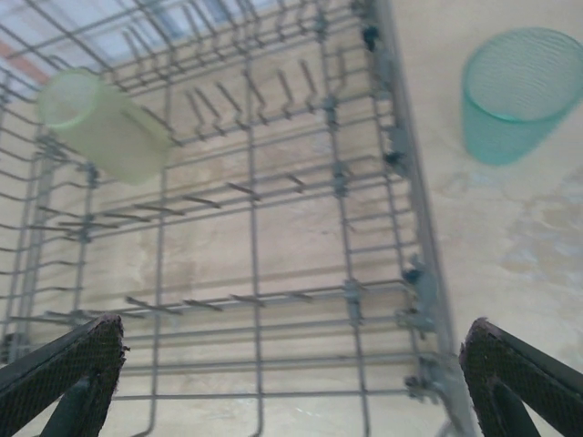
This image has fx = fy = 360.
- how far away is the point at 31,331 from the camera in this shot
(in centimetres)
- Roughly 43.3 centimetres.
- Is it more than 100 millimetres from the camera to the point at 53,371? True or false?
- false
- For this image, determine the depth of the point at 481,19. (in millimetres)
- Depth: 378 millimetres.
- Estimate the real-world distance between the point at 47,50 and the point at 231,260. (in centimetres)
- Approximately 48.3 centimetres.
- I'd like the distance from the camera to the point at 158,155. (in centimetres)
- Estimated at 38.9 centimetres.
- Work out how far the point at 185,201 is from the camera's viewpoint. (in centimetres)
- Somewhere near 43.1 centimetres.
